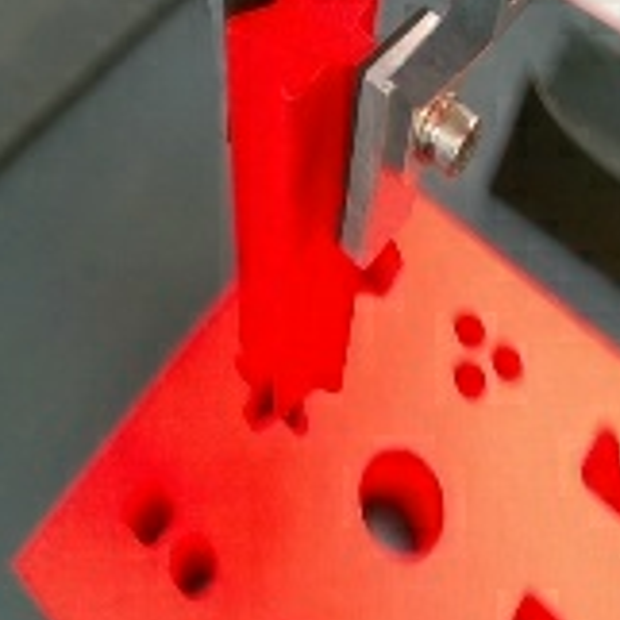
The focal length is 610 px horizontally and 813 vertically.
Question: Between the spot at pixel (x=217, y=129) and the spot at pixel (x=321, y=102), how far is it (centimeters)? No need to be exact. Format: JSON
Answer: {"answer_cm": 29}

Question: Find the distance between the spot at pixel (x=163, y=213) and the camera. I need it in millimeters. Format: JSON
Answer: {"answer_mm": 369}

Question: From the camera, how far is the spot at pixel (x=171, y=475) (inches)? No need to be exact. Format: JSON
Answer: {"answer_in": 10}

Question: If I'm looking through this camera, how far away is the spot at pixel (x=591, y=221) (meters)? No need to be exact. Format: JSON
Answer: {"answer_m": 0.36}

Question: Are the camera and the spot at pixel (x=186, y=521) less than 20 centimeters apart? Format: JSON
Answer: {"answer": false}

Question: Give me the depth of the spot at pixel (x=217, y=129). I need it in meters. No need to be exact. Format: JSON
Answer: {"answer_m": 0.40}

